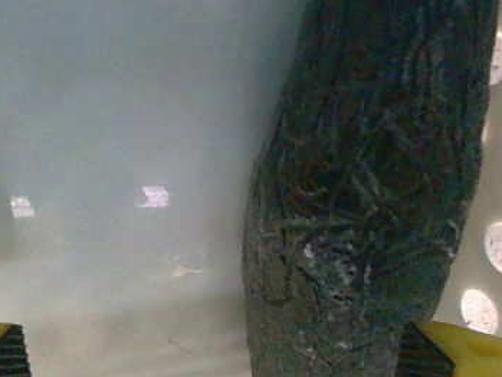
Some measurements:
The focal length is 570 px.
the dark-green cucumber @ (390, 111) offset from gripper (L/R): 3 centimeters right
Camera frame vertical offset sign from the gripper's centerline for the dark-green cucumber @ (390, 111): up
